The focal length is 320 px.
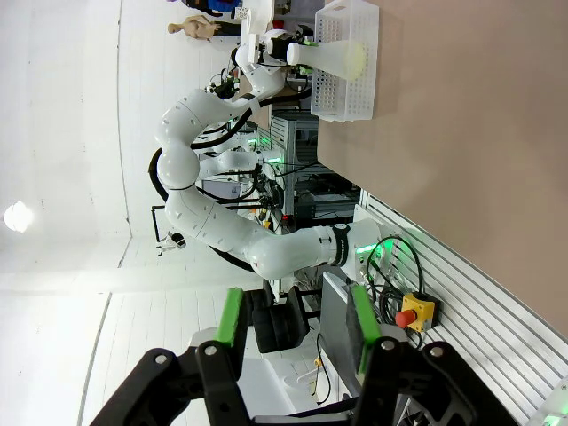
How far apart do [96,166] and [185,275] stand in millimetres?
2062

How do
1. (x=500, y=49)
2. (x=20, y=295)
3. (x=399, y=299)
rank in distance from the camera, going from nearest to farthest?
(x=500, y=49) < (x=399, y=299) < (x=20, y=295)

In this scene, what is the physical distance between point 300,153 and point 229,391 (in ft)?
8.07

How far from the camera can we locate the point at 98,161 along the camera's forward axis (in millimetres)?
3942

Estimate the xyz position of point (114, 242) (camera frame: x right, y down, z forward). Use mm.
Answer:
(-2462, 388, 4142)

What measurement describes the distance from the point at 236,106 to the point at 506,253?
765 mm

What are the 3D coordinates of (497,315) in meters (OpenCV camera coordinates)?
(0.415, 0.196, 0.517)

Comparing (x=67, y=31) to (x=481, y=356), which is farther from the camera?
(x=67, y=31)

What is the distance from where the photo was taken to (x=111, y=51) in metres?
3.57

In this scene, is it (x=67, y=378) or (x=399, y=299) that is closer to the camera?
(x=399, y=299)

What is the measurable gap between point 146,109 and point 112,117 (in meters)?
0.51

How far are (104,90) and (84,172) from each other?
1.17m

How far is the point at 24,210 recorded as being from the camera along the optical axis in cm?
361.7

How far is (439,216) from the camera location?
0.51 metres

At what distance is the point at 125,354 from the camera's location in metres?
2.46

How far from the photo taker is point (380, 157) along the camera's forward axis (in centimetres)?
67.0

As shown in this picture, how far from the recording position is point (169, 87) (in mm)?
4061

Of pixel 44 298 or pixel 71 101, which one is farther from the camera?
pixel 71 101

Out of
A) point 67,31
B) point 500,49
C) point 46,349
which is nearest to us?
point 500,49

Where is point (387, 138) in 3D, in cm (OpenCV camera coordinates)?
(21.1, -16.0, 64.0)

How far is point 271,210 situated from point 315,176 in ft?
1.64

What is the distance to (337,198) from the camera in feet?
7.42

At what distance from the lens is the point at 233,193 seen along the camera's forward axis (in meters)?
2.72
